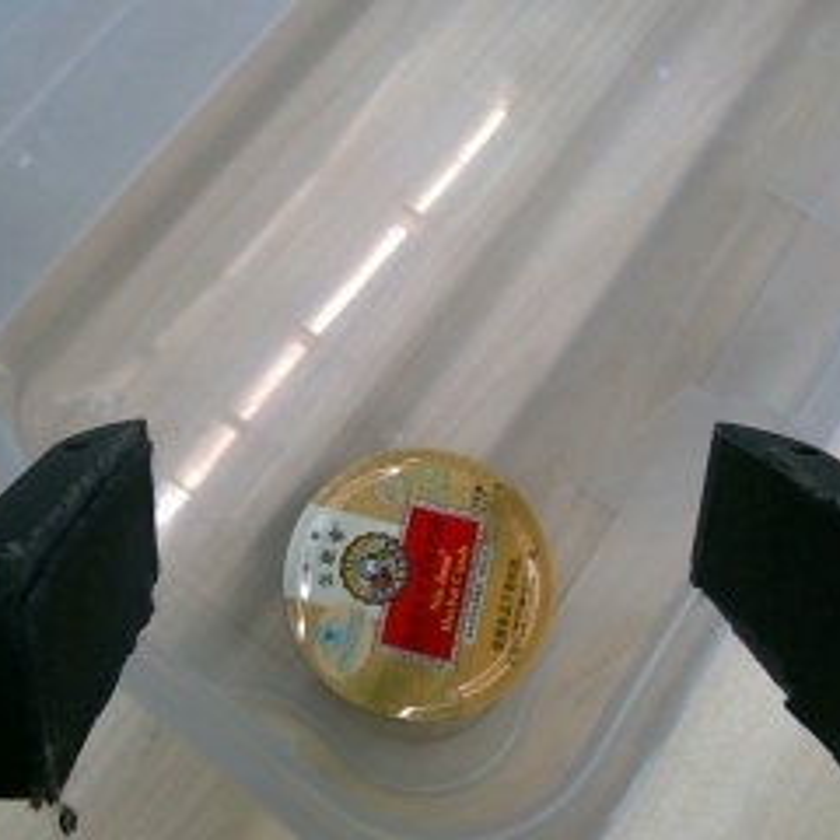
To grasp the gold tin at 421,586, the gripper must open about 6.9 centimetres.
In camera coordinates, the gold tin at 421,586 has a depth of 19.6 centimetres.
